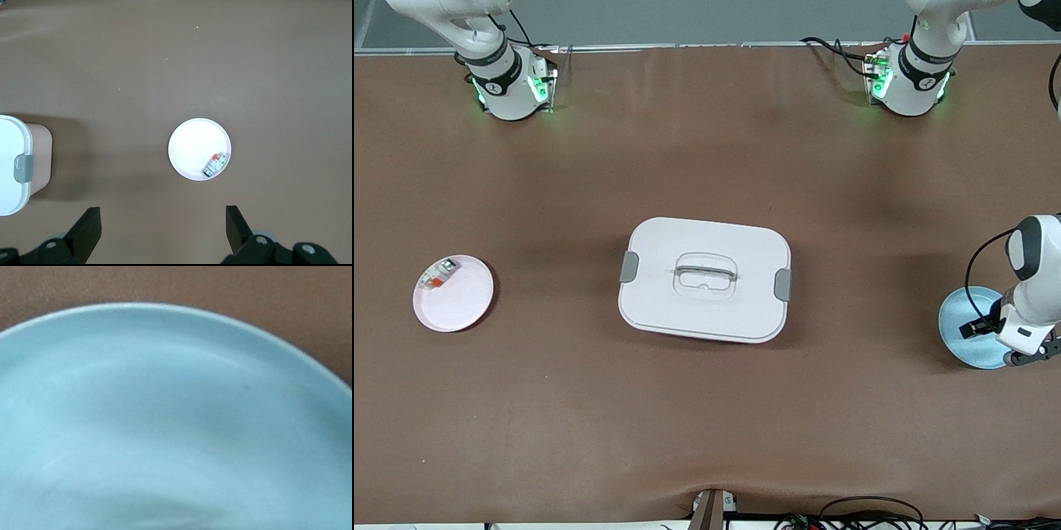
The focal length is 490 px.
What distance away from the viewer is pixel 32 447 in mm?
156

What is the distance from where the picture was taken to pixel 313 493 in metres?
0.150

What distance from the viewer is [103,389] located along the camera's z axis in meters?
0.153

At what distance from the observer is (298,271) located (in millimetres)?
152

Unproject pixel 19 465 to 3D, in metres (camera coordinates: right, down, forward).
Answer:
(-0.050, 0.022, 0.156)

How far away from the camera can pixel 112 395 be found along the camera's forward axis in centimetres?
15.3

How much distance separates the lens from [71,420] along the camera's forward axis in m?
0.155

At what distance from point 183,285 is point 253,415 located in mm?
46

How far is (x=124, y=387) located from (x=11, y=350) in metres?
0.035

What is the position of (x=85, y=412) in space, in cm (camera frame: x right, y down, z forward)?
(-2.8, 0.5, 15.4)

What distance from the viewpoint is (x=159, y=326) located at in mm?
143

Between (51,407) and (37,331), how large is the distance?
2.6 centimetres

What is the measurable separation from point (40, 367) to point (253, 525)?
82mm

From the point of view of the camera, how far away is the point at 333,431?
147mm

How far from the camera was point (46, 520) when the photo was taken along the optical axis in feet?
0.517

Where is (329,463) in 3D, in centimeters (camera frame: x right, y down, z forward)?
(4.6, 2.0, 14.9)

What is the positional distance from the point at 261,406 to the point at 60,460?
6.5 cm

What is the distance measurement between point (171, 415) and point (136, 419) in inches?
0.42
